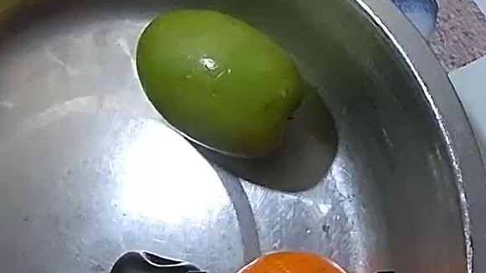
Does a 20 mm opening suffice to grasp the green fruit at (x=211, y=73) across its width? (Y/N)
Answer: N
